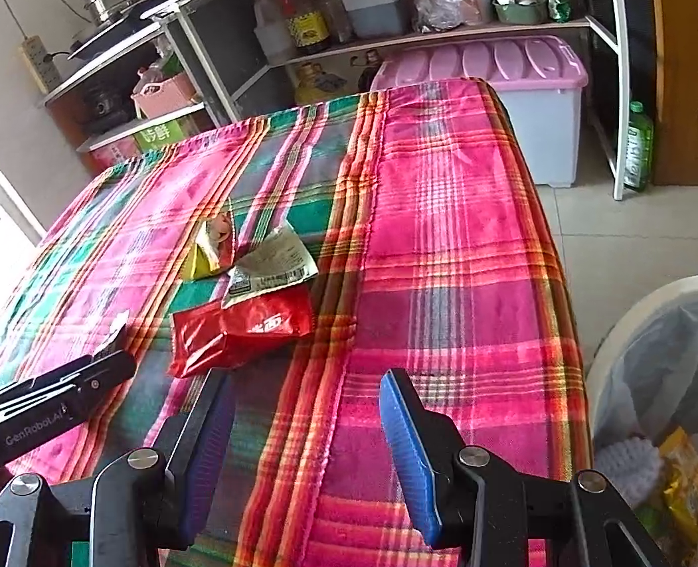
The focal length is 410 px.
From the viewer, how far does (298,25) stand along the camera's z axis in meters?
1.022

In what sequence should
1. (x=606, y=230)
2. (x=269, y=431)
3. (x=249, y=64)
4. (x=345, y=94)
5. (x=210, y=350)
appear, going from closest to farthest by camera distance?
(x=269, y=431) < (x=210, y=350) < (x=606, y=230) < (x=249, y=64) < (x=345, y=94)

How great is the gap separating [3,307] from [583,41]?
4.700 ft

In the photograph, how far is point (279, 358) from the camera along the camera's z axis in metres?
0.216

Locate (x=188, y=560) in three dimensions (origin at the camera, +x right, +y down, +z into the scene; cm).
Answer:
(-6.9, 12.8, 14.5)

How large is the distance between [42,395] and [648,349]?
1.185ft

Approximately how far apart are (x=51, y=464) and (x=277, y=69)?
1310 millimetres

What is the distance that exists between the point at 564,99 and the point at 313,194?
2.488 feet

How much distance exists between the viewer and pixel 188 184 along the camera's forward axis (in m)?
0.409

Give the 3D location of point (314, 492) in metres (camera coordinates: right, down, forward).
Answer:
(-0.013, 0.089, 0.158)

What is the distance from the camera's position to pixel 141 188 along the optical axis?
45.3cm

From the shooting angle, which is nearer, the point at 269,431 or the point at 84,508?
the point at 84,508

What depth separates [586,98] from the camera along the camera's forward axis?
3.430ft

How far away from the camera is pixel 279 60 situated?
1120 mm

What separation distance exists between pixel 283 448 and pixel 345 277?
10.6 centimetres

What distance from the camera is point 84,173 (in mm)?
1280

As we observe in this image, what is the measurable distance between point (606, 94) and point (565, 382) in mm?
1092

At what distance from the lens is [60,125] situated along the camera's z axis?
3.719 ft

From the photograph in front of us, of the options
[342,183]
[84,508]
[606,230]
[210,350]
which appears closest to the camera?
[84,508]

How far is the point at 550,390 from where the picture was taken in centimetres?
16.0

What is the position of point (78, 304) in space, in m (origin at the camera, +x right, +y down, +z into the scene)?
(-0.250, 0.020, 0.320)

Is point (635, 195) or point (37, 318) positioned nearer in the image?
point (37, 318)
